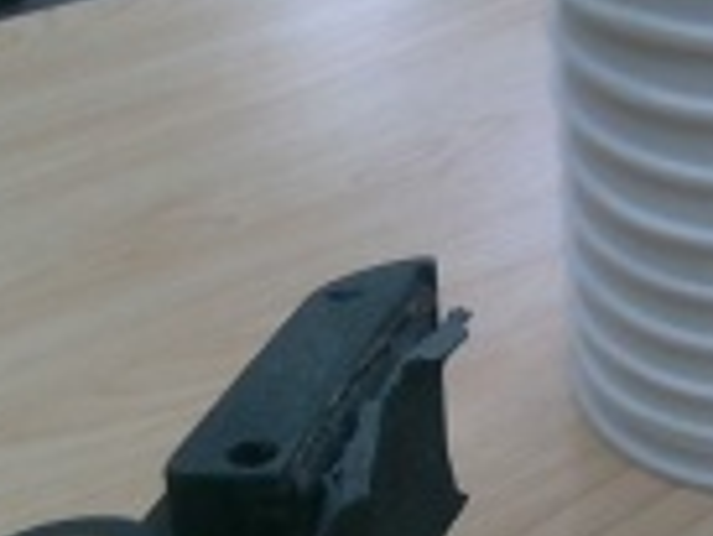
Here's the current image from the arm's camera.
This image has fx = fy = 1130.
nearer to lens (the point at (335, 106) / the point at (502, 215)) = The point at (502, 215)
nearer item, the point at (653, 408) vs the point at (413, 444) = The point at (413, 444)
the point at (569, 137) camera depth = 8.8 inches
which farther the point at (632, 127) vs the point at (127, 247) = The point at (127, 247)
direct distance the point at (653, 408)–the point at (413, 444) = 6.2 inches
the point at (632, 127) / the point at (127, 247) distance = 7.4 inches
